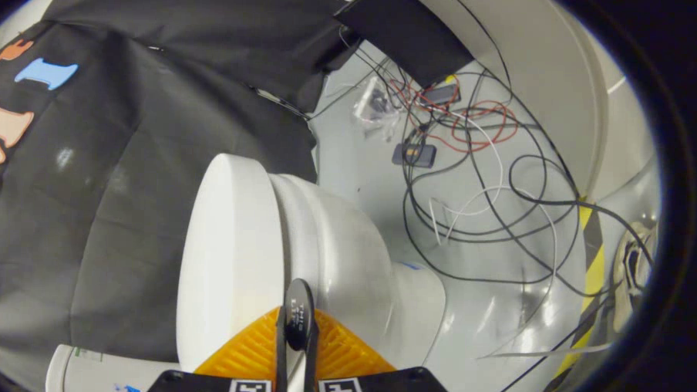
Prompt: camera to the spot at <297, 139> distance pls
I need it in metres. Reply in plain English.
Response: Measured from the camera, the spot at <297, 139> is 1.121 metres away.

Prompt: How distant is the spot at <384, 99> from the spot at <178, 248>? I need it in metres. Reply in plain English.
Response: The distance from the spot at <178, 248> to the spot at <384, 99> is 0.836 metres.

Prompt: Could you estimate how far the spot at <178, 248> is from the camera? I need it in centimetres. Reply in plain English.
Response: Relative to the camera, the spot at <178, 248> sits at a depth of 58.5 centimetres.

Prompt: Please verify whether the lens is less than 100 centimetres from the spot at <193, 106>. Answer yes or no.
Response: yes

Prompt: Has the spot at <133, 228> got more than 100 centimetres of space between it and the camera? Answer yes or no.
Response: no

